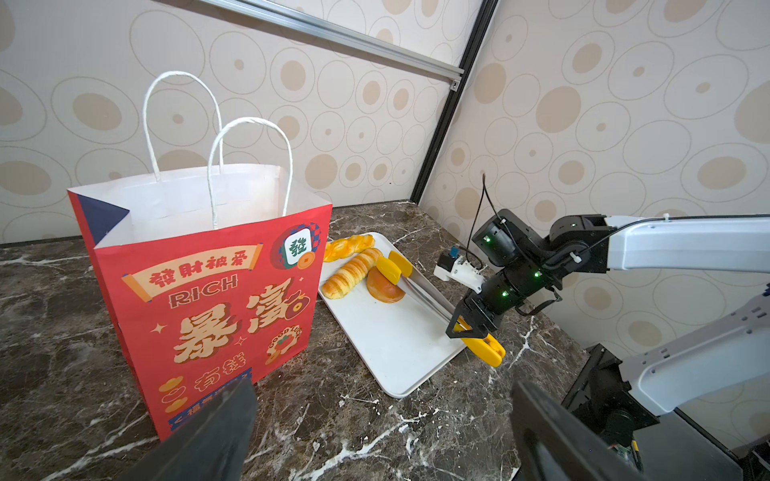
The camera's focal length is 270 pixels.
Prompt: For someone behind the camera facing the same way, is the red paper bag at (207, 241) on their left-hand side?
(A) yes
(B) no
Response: A

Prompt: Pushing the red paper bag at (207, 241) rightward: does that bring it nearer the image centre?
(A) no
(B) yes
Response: B

